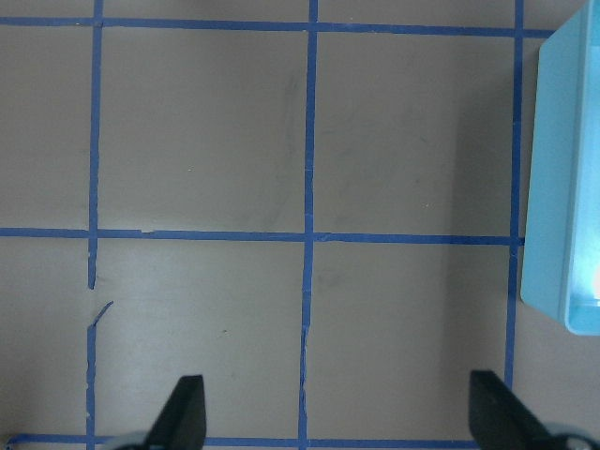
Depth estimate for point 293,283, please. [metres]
0.505
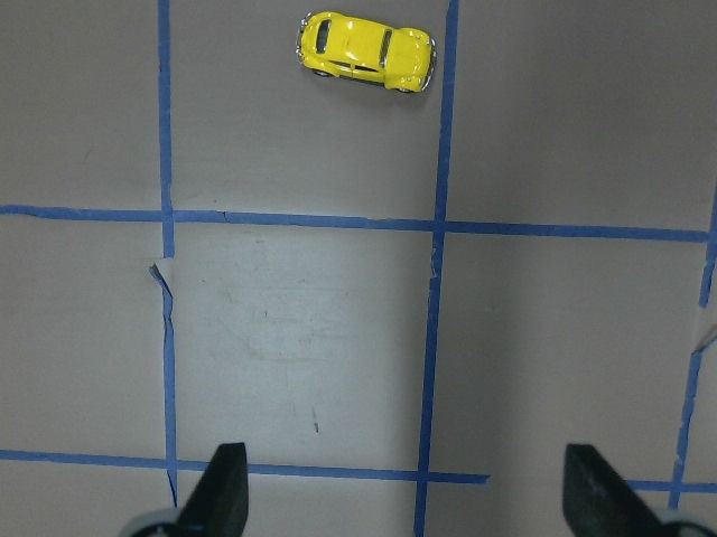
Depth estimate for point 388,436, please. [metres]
0.495
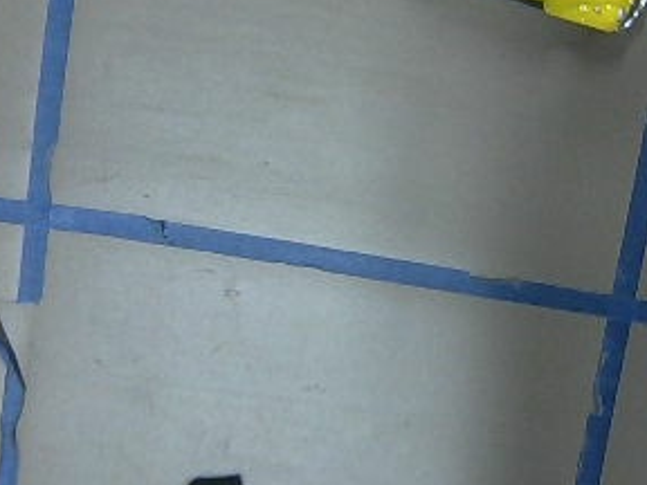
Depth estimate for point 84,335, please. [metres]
0.529
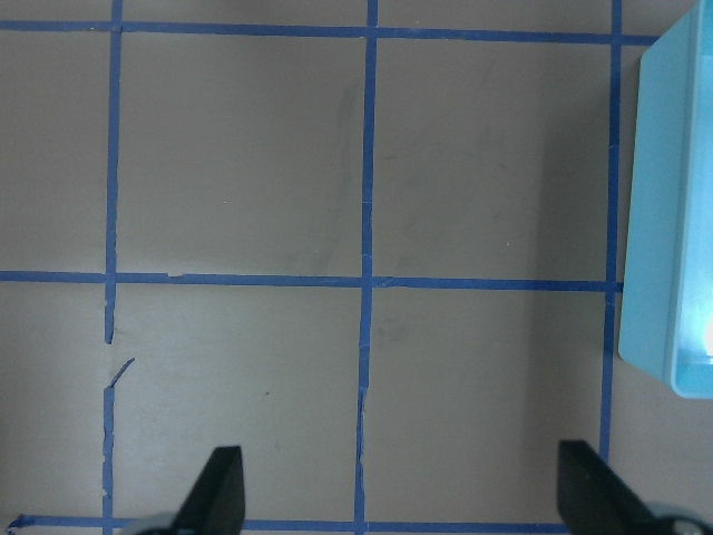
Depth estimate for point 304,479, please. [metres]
0.508
